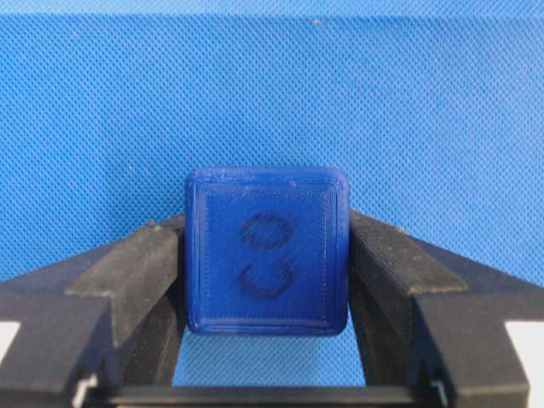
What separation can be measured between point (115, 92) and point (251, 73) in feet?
0.136

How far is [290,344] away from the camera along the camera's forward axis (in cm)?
17.4

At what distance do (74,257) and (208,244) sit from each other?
0.031 metres

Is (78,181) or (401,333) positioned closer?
(401,333)

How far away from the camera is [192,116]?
6.45 inches

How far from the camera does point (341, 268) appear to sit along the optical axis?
0.431ft

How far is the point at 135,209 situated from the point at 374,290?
0.268ft

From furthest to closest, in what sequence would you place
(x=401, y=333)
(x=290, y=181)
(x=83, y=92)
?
(x=83, y=92) > (x=290, y=181) > (x=401, y=333)

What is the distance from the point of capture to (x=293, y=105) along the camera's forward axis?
0.539ft

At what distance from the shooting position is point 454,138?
0.548 feet

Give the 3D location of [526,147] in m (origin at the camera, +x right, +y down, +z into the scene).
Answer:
(0.078, -0.017, 0.168)

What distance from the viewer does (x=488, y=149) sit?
0.168 m

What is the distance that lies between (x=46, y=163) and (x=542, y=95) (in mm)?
153

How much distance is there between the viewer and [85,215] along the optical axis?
166 mm

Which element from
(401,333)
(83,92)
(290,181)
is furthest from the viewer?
(83,92)

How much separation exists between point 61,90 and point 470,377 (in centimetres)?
13.8

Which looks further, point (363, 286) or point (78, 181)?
point (78, 181)

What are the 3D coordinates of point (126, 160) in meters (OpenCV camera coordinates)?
(-0.044, -0.013, 0.165)

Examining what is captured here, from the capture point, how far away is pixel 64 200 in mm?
166

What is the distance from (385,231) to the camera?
13.4 centimetres

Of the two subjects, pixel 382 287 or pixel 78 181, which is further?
pixel 78 181

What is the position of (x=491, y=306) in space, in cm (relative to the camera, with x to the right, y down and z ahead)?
(3.6, 1.7, 9.0)

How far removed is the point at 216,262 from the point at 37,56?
0.086 meters
